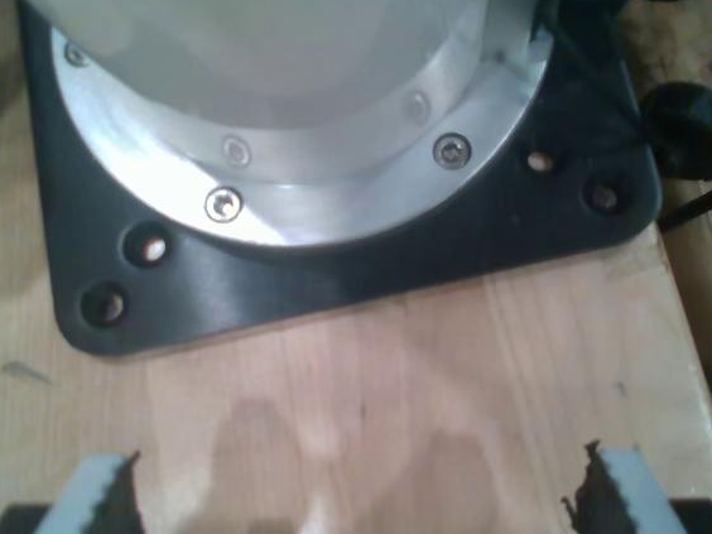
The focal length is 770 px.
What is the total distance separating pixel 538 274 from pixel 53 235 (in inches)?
4.70

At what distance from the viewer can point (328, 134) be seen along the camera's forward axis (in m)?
0.166

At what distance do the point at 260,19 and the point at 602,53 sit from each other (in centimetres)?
10.6

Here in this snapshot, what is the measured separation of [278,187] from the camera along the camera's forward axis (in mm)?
178

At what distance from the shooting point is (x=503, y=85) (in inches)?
6.98

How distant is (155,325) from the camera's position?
0.614ft

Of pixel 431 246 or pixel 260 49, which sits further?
pixel 431 246

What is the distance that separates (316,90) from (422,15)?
23 millimetres

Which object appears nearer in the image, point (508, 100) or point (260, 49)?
point (260, 49)

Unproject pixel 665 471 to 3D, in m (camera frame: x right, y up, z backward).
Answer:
(0.070, -0.046, -0.173)

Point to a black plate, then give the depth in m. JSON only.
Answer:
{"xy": [389, 259], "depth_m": 0.185}

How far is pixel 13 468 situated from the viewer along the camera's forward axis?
0.188 metres

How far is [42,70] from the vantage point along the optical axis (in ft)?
0.664

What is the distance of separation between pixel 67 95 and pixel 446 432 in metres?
0.121

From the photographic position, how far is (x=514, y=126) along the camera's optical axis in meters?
0.176

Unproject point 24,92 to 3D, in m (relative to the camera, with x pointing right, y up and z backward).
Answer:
(-0.088, 0.046, -0.209)

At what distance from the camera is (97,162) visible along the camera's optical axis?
0.643 feet
